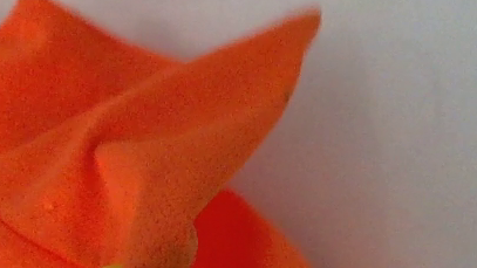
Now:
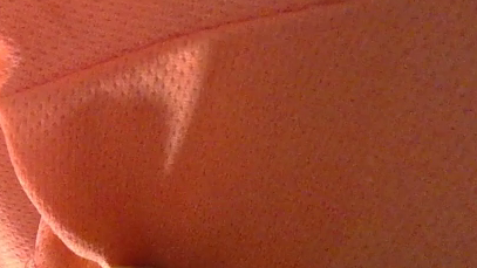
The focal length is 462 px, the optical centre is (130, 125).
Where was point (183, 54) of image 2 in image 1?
[78, 116]
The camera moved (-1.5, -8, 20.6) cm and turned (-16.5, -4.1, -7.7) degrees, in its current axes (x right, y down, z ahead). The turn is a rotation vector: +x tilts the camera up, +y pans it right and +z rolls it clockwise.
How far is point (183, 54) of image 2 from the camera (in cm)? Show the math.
Match in image 1: (78, 116)
Lens distortion: small
With the camera's turn undone = (78, 116) rotated by (16.5, 4.1, 7.7) degrees = (121, -26)
Parallax in y = -26 - 54 = -80 px
Pixels from centre = -26 - 125 = -151 px
Depth = (focal length · move down - pixels from centre · move ahead) / parallax = (462 · (-8) - (-151) · 20.6) / (-80) = (-3696 - (-3110.6)) / (-80) = -585.4 / (-80) = 7.3 cm
